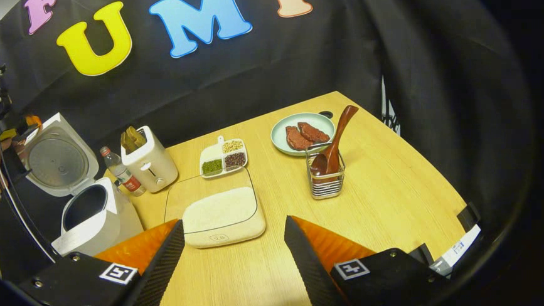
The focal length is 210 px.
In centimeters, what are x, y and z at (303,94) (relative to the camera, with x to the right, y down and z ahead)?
(15.3, -29.7, 88.8)

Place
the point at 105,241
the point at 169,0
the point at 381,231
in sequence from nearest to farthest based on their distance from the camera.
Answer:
the point at 105,241, the point at 381,231, the point at 169,0

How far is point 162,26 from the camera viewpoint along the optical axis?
0.504m

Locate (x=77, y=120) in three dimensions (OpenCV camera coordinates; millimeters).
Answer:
(-794, -141, 528)

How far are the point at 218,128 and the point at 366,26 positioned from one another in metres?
0.849

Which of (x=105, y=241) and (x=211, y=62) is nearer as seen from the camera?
(x=105, y=241)

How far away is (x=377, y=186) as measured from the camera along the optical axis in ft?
1.401

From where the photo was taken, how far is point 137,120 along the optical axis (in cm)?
67.0

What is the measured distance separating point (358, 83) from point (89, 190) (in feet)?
3.663

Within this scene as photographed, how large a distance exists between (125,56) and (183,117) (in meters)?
0.377

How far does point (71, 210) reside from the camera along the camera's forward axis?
0.328 meters

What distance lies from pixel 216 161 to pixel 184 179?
0.412ft

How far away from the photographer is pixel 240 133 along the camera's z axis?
718 mm

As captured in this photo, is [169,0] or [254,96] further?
[254,96]

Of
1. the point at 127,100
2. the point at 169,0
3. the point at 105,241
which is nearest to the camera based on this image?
the point at 105,241

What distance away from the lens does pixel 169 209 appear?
50.4cm

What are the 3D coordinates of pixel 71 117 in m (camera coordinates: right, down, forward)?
(-0.816, -0.152, 0.507)

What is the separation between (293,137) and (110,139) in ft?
2.456

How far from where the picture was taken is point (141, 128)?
589 mm

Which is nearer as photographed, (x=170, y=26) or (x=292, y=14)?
(x=170, y=26)

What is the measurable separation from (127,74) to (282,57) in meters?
0.624

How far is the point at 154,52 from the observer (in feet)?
1.804

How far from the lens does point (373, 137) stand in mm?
542
